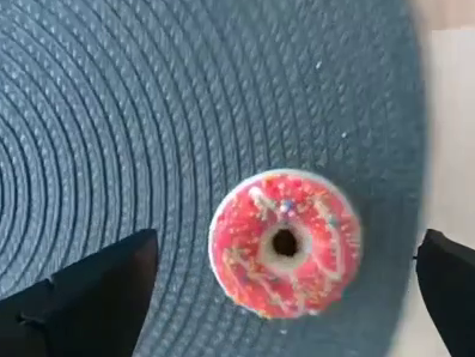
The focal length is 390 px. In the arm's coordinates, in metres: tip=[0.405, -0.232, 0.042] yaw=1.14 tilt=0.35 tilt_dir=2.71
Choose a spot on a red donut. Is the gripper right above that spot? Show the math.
Red donut: pixel (284, 243)
Going straight down, the gripper lands at: (291, 247)
Error right in the picture ≈ -0.003 m
Error up in the picture ≈ 0.001 m
Picture right, in the arm's axes = (cos(yaw), sin(yaw)) = (cos(1.14), sin(1.14)) = (0.418, 0.909)
Picture up, in the arm's axes = (-sin(yaw), cos(yaw)) = (-0.909, 0.418)
Move = error right * picture right + error up * picture up = -0.003 * (0.418, 0.909) + 0.001 * (-0.909, 0.418) = (-0.002, -0.002) m
New position = tip + move = (0.405, -0.232) + (-0.002, -0.002) = (0.403, -0.234) m
Distance to move = sqrt((-0.002)^2 + (-0.002)^2) = 0.003 m
Lined up (within 0.02 m)? 0.003 < 0.02, so yes
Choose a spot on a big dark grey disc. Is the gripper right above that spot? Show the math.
Big dark grey disc: pixel (52, 121)
Going straight down, the gripper lands at: (291, 247)
Error right in the picture ≈ -0.085 m
Error up in the picture ≈ 0.042 m
Picture right, in the arm's axes = (cos(yaw), sin(yaw)) = (cos(1.14), sin(1.14)) = (0.418, 0.909)
Picture up, in the arm's axes = (-sin(yaw), cos(yaw)) = (-0.909, 0.418)
Move = error right * picture right + error up * picture up = -0.085 * (0.418, 0.909) + 0.042 * (-0.909, 0.418) = (-0.074, -0.060) m
New position = tip + move = (0.405, -0.232) + (-0.074, -0.060) = (0.331, -0.292) m
Distance to move = sqrt((-0.074)^2 + (-0.060)^2) = 0.095 m
Lined up (within 0.02 m)? 0.095 >= 0.02, so no
